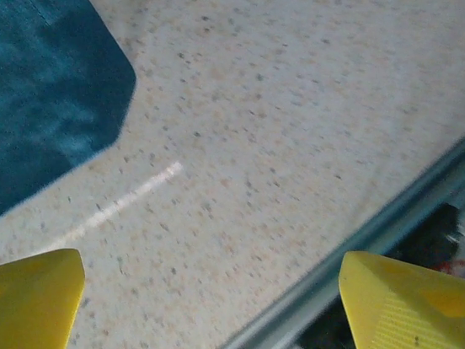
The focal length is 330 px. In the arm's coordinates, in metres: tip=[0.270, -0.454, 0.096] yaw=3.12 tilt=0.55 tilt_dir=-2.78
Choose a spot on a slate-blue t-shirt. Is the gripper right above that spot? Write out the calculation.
Slate-blue t-shirt: at (13, 88)
Spot straight below the gripper: (131, 179)
Error right in the picture ~ -0.044 m
Error up in the picture ~ 0.046 m
Picture right, in the arm's axes = (cos(yaw), sin(yaw)) = (cos(3.12), sin(3.12)) = (-1.000, 0.022)
Picture up, in the arm's axes = (-sin(yaw), cos(yaw)) = (-0.022, -1.000)
Move = error right * picture right + error up * picture up = -0.044 * (-1.000, 0.022) + 0.046 * (-0.022, -1.000) = (0.043, -0.047) m
New position = tip + move = (0.270, -0.454) + (0.043, -0.047) = (0.313, -0.501) m
Length of the move = sqrt(0.043**2 + (-0.047)**2) = 0.064 m
Lined up (within 0.02 m)? 0.064 >= 0.02, so no
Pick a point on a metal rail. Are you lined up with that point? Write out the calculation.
Metal rail: at (375, 231)
Spot straight below the gripper: (131, 179)
Error right in the picture ~ 0.203 m
Error up in the picture ~ -0.087 m
Picture right, in the arm's axes = (cos(yaw), sin(yaw)) = (cos(3.12), sin(3.12)) = (-1.000, 0.022)
Picture up, in the arm's axes = (-sin(yaw), cos(yaw)) = (-0.022, -1.000)
Move = error right * picture right + error up * picture up = 0.203 * (-1.000, 0.022) + (-0.087) * (-0.022, -1.000) = (-0.201, 0.091) m
New position = tip + move = (0.270, -0.454) + (-0.201, 0.091) = (0.069, -0.363) m
Length of the move = sqrt((-0.201)**2 + 0.091**2) = 0.221 m
Lined up (within 0.02 m)? 0.221 >= 0.02, so no
